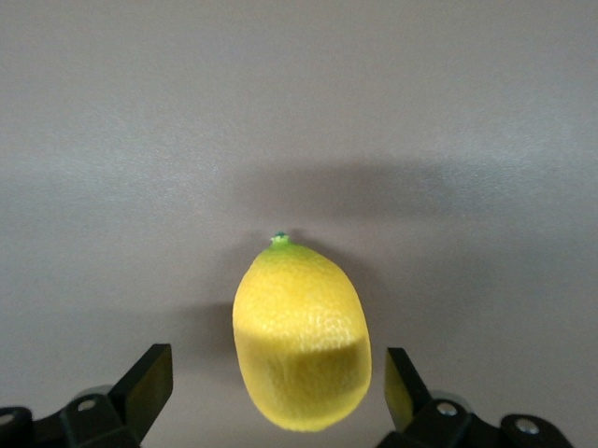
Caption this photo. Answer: Yellow lemon between gripper jaws
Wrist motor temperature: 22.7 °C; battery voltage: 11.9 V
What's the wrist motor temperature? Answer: The wrist motor temperature is 22.7 °C.
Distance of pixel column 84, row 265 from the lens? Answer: 192 mm
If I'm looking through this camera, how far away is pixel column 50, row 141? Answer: 183 mm
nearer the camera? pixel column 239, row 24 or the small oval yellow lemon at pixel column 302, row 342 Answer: the small oval yellow lemon at pixel column 302, row 342
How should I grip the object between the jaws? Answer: Close the jaws gently around its sides so the rounded lemon doesn't slip or get squashed.
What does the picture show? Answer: A yellow lemon with a greenish tip lies on a plain grey surface between two black gripper fingers.
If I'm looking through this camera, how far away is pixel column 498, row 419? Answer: 215 mm
